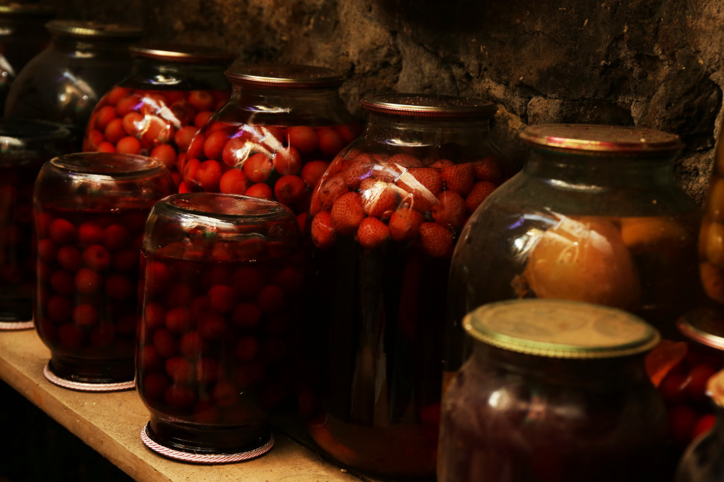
1. camera distance: the strawberry at x=378, y=197 less than the metal lid at x=561, y=329?
No.
2. Find the depth of the jar with golden lid at x=582, y=229. Use mm. No need to be exact.
Close to 714 mm.
3. Tell me the distance between the glass jar at x=390, y=277 and the strawberry at x=378, y=197. Use mm. No need to be exact.
Straight line: 50 mm.
4. How much is the distance from the jar with golden lid at x=582, y=229 to the metal lid at x=561, y=329? Use mm. No need to be exact.
About 84 mm, straight-line.
